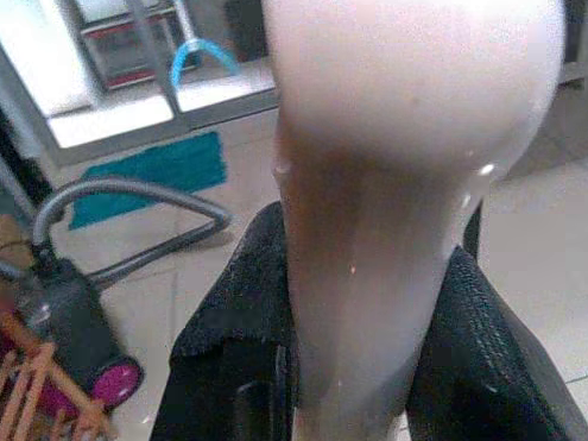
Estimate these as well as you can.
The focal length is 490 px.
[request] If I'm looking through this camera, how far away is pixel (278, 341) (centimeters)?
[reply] 6.0 cm
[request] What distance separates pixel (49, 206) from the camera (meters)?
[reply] 0.868 m
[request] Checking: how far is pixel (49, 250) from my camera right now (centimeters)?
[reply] 88.5 cm
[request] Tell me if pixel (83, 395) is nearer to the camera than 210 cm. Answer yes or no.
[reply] yes
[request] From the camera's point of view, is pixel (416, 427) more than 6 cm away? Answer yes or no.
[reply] yes
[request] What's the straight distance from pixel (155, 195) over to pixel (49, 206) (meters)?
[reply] 0.184 m
